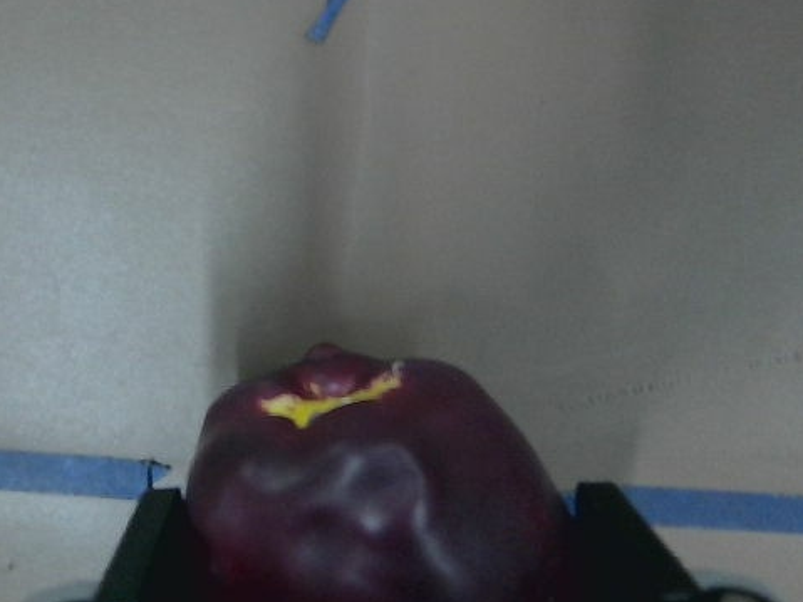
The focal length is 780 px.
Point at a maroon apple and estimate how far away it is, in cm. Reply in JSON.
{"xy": [369, 498], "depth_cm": 12.7}
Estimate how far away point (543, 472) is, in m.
0.145
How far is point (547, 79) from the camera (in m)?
0.158
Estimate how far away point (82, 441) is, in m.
0.172
